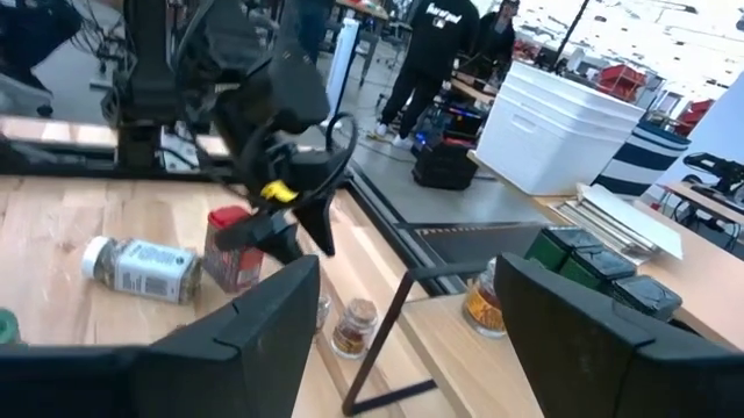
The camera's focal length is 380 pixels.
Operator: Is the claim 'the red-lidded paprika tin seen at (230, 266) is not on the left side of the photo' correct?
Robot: no
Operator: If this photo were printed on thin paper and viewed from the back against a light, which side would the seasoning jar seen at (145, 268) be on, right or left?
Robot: right
